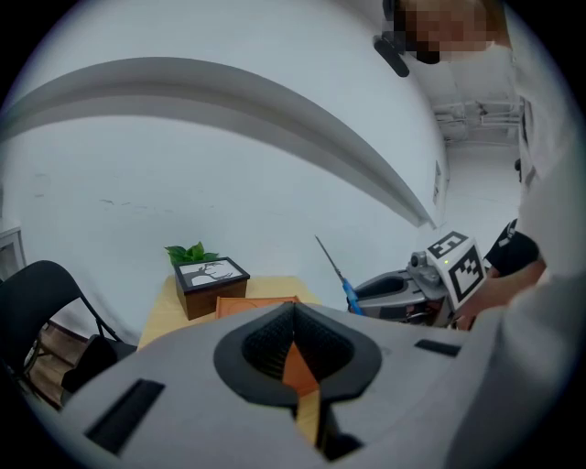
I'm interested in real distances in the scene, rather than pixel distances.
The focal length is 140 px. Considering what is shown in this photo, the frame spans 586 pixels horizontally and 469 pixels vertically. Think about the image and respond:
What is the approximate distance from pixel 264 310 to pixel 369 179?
3.258 ft

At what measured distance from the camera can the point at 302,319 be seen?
92 millimetres

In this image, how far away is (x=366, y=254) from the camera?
1.011 m

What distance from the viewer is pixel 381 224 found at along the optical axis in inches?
39.78

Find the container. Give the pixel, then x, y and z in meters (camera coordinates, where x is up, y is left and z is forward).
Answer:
(251, 304), at (-0.199, 0.120, 0.359)

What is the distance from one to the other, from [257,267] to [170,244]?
0.390m

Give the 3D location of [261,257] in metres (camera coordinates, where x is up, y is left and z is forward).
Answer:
(-0.110, 0.151, 0.632)

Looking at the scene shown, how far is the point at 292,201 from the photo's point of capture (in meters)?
0.625

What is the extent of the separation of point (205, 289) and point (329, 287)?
2.592 feet

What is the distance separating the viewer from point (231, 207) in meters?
0.518

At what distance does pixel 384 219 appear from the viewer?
101.1 centimetres

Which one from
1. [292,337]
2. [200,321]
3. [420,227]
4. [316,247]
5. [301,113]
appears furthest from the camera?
[420,227]

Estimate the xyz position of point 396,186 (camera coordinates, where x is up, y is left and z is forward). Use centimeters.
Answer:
(37.4, -80.1, 89.6)

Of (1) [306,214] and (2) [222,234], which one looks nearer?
(2) [222,234]

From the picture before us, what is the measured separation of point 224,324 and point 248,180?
546 millimetres

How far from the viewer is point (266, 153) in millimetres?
518

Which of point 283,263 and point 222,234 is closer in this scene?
point 222,234

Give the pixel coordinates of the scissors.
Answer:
(336, 272)

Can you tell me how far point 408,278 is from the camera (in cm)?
17.1
